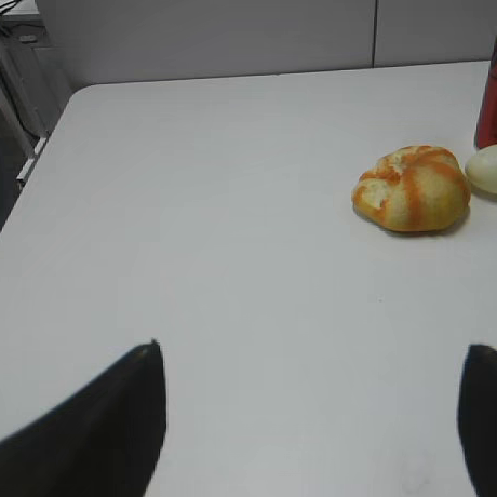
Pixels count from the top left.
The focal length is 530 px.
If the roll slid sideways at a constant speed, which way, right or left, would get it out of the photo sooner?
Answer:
Right
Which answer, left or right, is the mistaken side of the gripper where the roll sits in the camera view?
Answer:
Left
